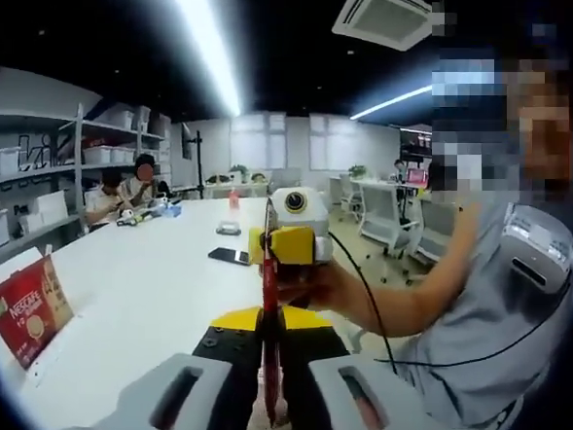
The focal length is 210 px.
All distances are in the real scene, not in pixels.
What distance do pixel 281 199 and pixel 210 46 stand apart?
8.340 ft

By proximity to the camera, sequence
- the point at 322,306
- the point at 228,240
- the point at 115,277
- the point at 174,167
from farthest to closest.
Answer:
the point at 174,167, the point at 228,240, the point at 115,277, the point at 322,306

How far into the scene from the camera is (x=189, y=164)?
4613 mm

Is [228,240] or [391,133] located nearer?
[228,240]

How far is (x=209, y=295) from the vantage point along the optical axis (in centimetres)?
45.2

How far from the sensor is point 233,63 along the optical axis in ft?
7.761

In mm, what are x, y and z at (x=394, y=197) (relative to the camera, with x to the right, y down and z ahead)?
(930, -151, 1586)

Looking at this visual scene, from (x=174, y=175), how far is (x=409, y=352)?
544.5 centimetres

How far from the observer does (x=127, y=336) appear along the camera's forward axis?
262 millimetres

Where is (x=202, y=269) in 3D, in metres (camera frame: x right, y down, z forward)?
(-0.253, 0.168, 0.572)

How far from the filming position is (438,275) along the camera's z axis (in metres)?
0.289

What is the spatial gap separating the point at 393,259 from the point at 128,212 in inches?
103.89

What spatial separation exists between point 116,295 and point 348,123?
5855 mm

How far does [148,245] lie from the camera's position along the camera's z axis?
0.715 m

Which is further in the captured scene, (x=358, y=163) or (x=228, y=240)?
(x=358, y=163)

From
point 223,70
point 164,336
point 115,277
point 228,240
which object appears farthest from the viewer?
point 223,70

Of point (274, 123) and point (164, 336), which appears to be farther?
point (274, 123)

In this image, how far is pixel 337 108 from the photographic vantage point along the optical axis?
475.5 cm

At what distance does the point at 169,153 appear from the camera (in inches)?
168.40

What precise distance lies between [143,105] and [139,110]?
0.420 metres

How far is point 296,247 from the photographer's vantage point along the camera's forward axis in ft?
0.458

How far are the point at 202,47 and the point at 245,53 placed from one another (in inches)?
24.06

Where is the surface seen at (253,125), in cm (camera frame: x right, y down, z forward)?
(-84.7, -231.8, 494.4)
